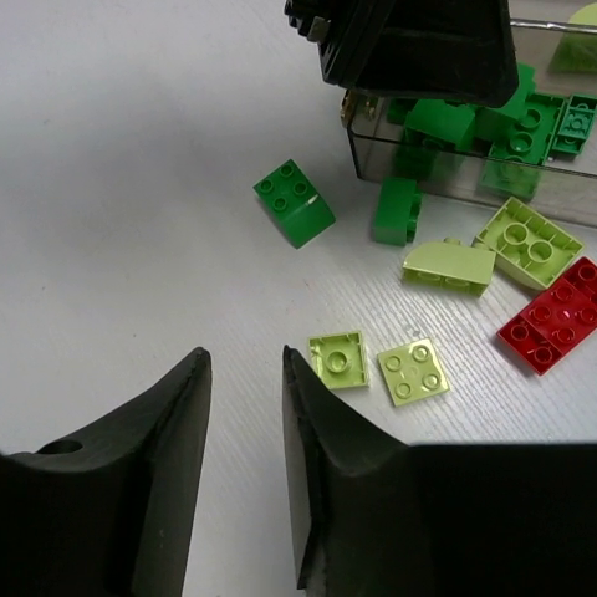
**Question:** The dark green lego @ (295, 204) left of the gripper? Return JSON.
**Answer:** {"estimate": false}

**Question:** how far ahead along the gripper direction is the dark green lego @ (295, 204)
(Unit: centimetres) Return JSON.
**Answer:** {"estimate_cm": 16.6}

